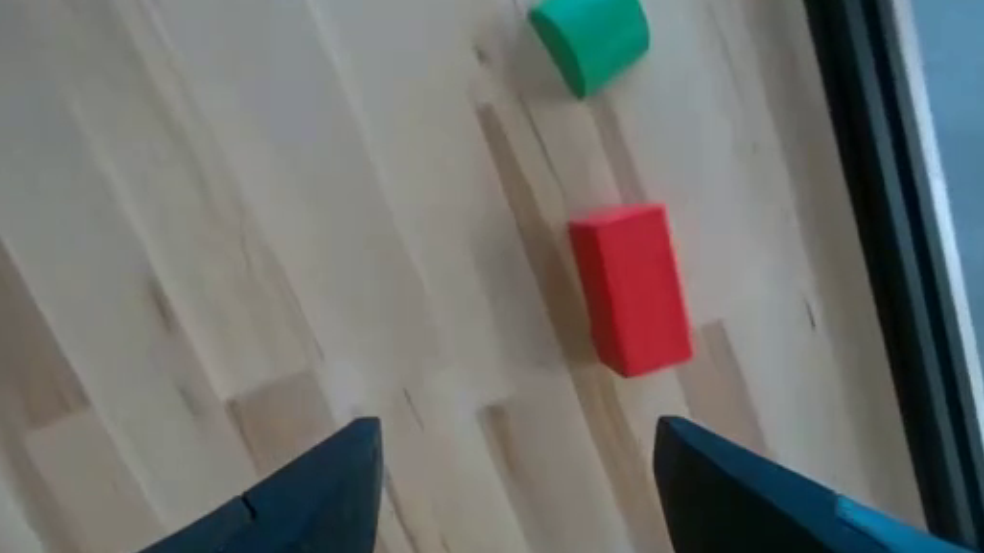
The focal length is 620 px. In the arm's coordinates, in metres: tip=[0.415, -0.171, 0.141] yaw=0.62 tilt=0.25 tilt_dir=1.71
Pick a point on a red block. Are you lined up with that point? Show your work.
Red block: pixel (622, 237)
Where the gripper would land: (451, 330)
Gap right in the picture ≈ 0.059 m
Gap up in the picture ≈ 0.038 m
Picture right, in the arm's axes = (cos(yaw), sin(yaw)) = (cos(0.62), sin(0.62)) = (0.814, 0.581)
Picture up, in the arm's axes = (-sin(yaw), cos(yaw)) = (-0.581, 0.814)
Move = gap right × picture right + gap up × picture up = 0.059 × (0.814, 0.581) + 0.038 × (-0.581, 0.814) = (0.026, 0.065) m
New position = tip + move = (0.415, -0.171) + (0.026, 0.065) = (0.441, -0.106) m
Distance to move = √(0.026² + 0.065²) = 0.070 m
Lined up (within 0.02 m)? 0.070 ≥ 0.02, so no
